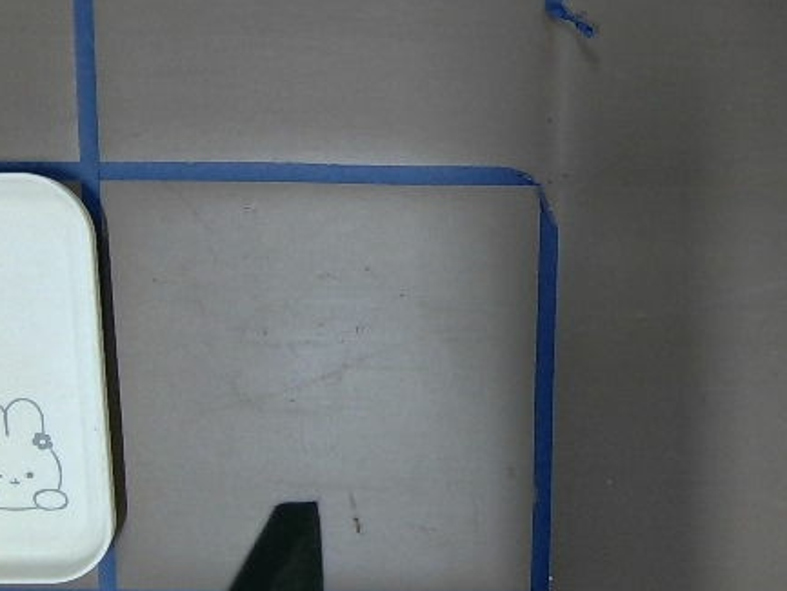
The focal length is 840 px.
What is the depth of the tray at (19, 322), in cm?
46.6
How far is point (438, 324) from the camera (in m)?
0.45
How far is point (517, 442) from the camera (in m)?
0.46
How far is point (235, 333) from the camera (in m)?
0.45
